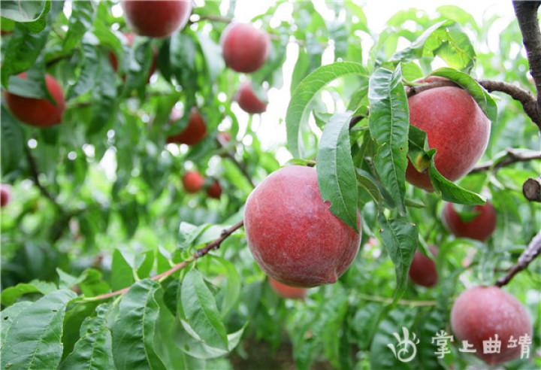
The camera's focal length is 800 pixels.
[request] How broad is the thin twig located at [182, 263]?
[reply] Roughly 0.4 cm.
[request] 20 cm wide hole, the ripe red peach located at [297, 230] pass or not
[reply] Yep.
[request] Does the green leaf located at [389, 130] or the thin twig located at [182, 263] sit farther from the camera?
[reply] The thin twig.
